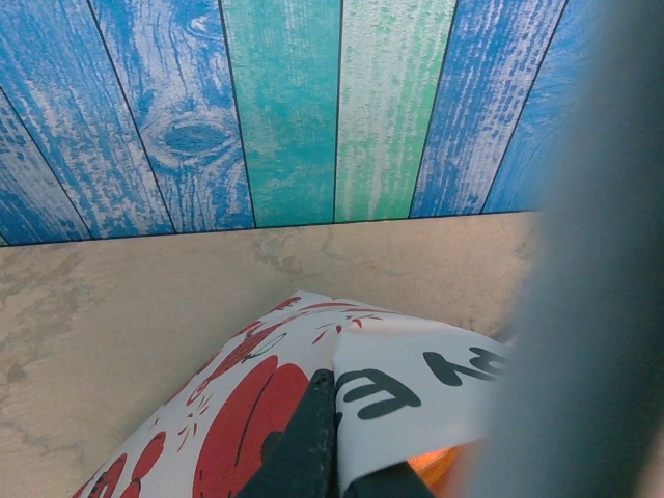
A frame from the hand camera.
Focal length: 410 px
Input: How far away from the viewer does point (378,18) sit? Use m. Round it.
Output: It's 0.33 meters away.
Input: which is deeper point (175,229) or point (128,114)
Output: Farther: point (175,229)
Input: Please report the distance between the lens and point (219,333). Use m. Round it.
Output: 0.39 meters.
Input: Give me the depth of point (556,73). Use m. Round it.
Output: 0.38 meters.
Input: Determine the distance from point (378,18) to point (175,229). Use m. Round it.
Output: Estimated: 0.32 meters.
Input: What distance is point (586,19) from the camera at? Use m. Round it.
Output: Roughly 0.35 meters.
